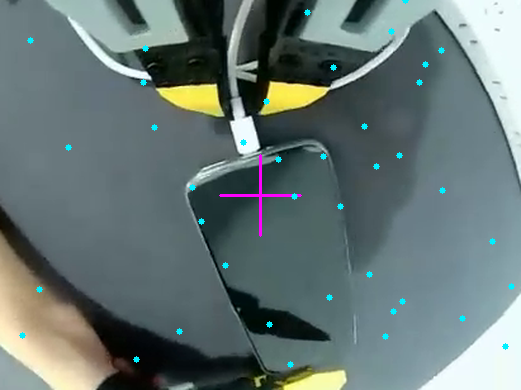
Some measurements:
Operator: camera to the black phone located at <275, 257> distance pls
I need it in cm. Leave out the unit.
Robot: 15.4
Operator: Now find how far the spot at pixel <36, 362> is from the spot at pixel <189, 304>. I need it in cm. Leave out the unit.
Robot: 11.3
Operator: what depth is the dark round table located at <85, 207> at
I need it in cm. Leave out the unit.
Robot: 13.6
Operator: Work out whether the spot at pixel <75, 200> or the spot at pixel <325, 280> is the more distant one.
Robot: spot at pixel <325, 280>
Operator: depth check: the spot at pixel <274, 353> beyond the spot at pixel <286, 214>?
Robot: yep
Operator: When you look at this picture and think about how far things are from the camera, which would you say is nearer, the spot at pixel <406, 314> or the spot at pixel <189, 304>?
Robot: spot at pixel <189, 304>
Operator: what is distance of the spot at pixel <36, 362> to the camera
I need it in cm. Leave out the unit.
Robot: 9.1
